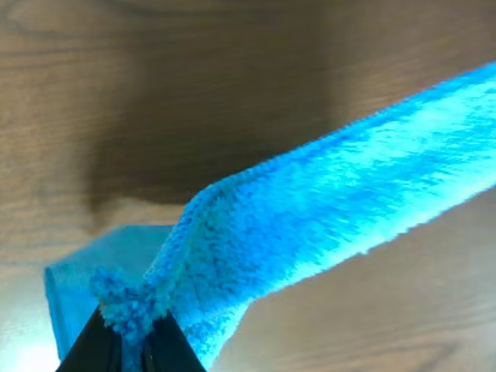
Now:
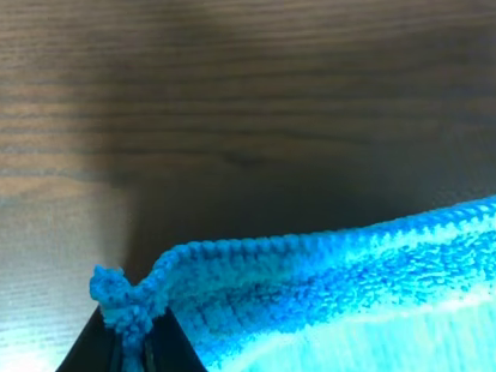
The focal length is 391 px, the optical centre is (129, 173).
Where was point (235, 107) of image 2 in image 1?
[204, 185]
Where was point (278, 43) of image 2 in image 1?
[233, 136]
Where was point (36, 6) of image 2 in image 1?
[63, 126]
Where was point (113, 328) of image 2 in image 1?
on the gripper
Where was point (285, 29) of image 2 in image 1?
[238, 125]
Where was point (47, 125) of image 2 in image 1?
[77, 208]
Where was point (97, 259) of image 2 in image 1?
hidden
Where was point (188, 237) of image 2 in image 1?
hidden
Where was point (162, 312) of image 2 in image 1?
on the gripper
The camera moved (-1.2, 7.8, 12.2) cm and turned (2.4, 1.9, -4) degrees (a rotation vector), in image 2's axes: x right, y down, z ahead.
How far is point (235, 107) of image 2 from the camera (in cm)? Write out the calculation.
In image 1: (204, 185)
Lens distortion: small
With the camera's turn undone = (204, 185) rotated by (-2.4, -1.9, 4) degrees = (189, 206)
Parallax in y = 206 − 107 = 99 px
Pixels from centre = 206 − 173 = 33 px
Depth = (focal length × move down − pixels from centre × move ahead) / parallax = (391 × 7.8 − 33 × 12.2) / 99 = (3049.8 − 402.6) / 99 = 2647.2 / 99 = 26.7 cm
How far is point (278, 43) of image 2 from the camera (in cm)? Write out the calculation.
In image 1: (233, 136)
Lens distortion: small
With the camera's turn undone = (233, 136) rotated by (-2.4, -1.9, 4) degrees = (221, 160)
Parallax in y = 160 − 43 = 117 px
Pixels from centre = 160 − 173 = -13 px
Depth = (focal length × move down − pixels from centre × move ahead) / parallax = (391 × 7.8 − (-13) × 12.2) / 117 = (3049.8 − (-158.6)) / 117 = 3208.4 / 117 = 27.4 cm
